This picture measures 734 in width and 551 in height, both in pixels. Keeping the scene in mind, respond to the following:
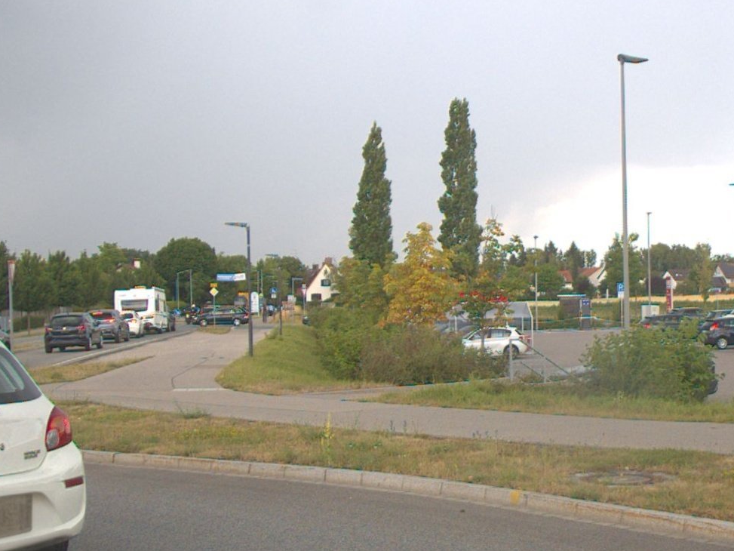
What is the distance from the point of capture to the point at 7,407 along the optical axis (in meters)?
6.45

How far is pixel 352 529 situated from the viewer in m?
8.95

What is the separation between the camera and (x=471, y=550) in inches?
310

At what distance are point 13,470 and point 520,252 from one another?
2354 cm

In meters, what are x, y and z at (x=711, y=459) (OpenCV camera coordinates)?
(3.32, 1.69, 11.48)

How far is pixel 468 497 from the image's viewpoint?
1034cm

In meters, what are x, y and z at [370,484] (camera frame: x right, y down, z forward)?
(0.04, 1.86, 11.41)

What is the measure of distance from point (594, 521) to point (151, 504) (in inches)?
153

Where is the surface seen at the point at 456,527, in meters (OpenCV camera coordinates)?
(0.66, 1.77, 8.92)

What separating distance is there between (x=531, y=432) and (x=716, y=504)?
5.58m

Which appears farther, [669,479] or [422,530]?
[669,479]

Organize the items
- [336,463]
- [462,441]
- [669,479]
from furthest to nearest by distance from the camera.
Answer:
1. [462,441]
2. [336,463]
3. [669,479]

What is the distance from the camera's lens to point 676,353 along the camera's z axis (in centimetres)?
2275

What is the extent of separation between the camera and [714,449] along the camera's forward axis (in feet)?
39.3

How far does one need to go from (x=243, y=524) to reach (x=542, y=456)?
3894mm

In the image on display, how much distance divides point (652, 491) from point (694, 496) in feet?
1.14

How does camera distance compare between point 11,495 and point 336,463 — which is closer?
point 11,495

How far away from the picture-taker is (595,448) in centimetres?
1266

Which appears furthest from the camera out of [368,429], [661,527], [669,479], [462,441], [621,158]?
[621,158]

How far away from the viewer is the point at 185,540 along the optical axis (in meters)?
8.69

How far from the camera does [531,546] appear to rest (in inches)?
315

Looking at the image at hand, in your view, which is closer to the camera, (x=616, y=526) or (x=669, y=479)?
(x=616, y=526)

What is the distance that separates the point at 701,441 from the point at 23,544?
28.2 feet
